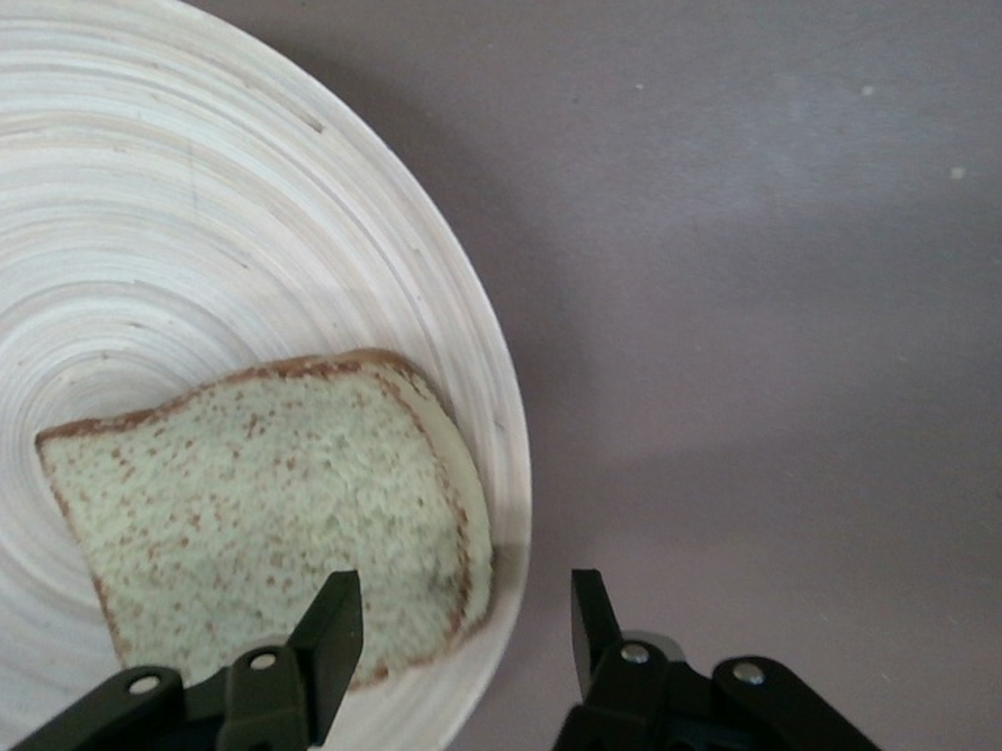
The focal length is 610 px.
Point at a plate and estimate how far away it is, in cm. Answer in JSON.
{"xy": [207, 219], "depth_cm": 19.5}
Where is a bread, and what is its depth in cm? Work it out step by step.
Location: (213, 504)
Edge pixels: (97, 589), (476, 475)
Apparent size = √((476 − 97)² + (589 − 475)²) = 396 px
True size ≈ 13.3 cm
Distance from the camera = focal length × true size / apparent size = 610 × 13.3 / 396 = 20.5 cm
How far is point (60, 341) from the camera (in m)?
0.21
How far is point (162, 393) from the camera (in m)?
0.21
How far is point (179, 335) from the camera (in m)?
0.21
